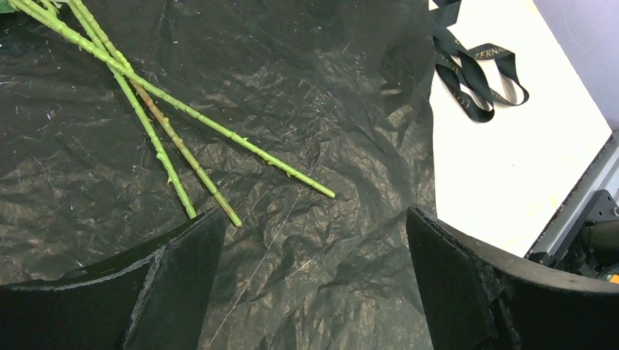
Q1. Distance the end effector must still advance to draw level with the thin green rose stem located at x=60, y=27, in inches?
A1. About 4.4 in.

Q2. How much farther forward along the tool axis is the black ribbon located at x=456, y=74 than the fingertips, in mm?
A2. About 252 mm.

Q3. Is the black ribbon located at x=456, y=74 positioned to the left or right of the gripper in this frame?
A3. Right.

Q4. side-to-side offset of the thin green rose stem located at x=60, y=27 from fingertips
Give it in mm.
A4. Left by 158 mm.

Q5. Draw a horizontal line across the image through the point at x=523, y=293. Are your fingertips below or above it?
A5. Above.

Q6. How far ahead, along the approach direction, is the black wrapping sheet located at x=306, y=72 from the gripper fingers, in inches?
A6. About 6.9 in.

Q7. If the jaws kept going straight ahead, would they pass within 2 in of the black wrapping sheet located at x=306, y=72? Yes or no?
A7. Yes.

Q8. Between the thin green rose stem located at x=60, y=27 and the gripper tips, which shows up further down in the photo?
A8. The gripper tips.

